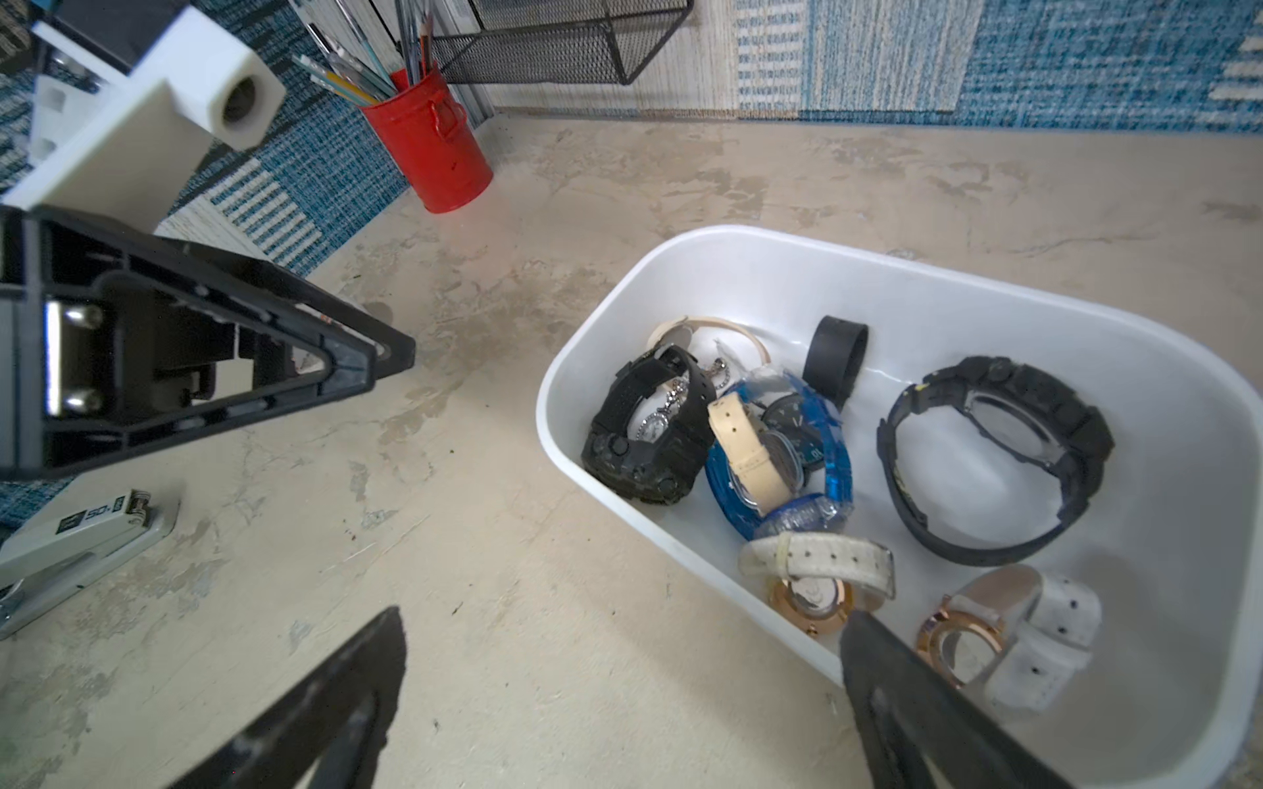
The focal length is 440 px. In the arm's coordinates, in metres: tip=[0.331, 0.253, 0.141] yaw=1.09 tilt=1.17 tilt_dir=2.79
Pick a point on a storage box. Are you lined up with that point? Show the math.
Storage box: pixel (751, 235)
Spot straight below the gripper: (708, 716)
Offset right in the image ≈ 0.056 m
Offset up in the image ≈ 0.202 m
Image right, in the arm's axes = (cos(yaw), sin(yaw)) = (cos(1.09), sin(1.09)) = (0.462, 0.887)
Image up, in the arm's axes = (-sin(yaw), cos(yaw)) = (-0.887, 0.462)
Move = offset right · image right + offset up · image up = 0.056 · (0.462, 0.887) + 0.202 · (-0.887, 0.462) = (-0.153, 0.143) m
Target = tip + move = (0.331, 0.253) + (-0.153, 0.143) = (0.178, 0.396) m
Distance to move = √((-0.153)² + 0.143²) = 0.209 m
Lined up (within 0.02 m)? 0.209 ≥ 0.02, so no
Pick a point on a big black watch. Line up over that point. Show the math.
Big black watch: pixel (998, 449)
Spot straight below the gripper: (708, 716)
Offset right in the image ≈ 0.150 m
Offset up in the image ≈ 0.095 m
Image right, in the arm's axes = (cos(yaw), sin(yaw)) = (cos(1.09), sin(1.09)) = (0.462, 0.887)
Image up, in the arm's axes = (-sin(yaw), cos(yaw)) = (-0.887, 0.462)
Move = offset right · image right + offset up · image up = 0.150 · (0.462, 0.887) + 0.095 · (-0.887, 0.462) = (-0.015, 0.177) m
Target = tip + move = (0.331, 0.253) + (-0.015, 0.177) = (0.316, 0.430) m
Distance to move = √((-0.015)² + 0.177²) = 0.178 m
Lined up before the move (within 0.02 m)? 0.178 ≥ 0.02, so no
